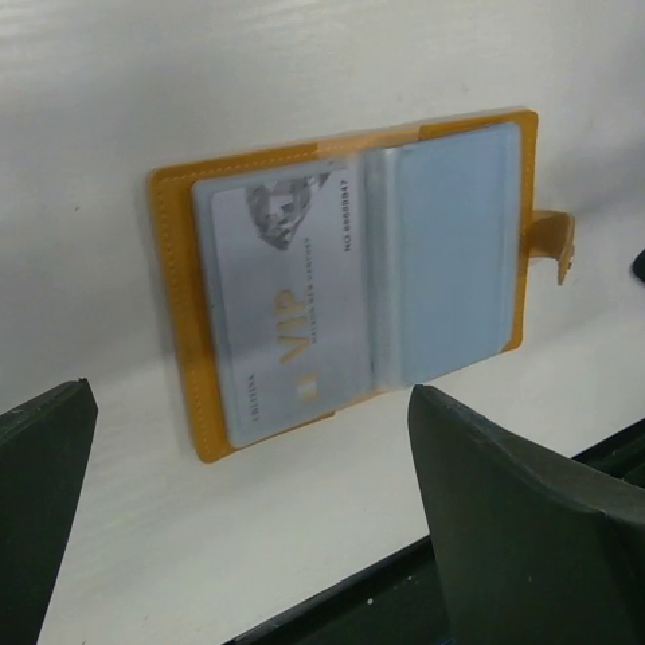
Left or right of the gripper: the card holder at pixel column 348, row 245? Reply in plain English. Hmm, right.
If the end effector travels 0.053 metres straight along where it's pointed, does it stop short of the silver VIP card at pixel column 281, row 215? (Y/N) Y
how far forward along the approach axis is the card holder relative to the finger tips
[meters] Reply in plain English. Around 0.071 metres to go.
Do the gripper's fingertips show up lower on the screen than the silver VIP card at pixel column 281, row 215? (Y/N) Y.
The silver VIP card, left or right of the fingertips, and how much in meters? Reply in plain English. 0.007 metres to the right or so.
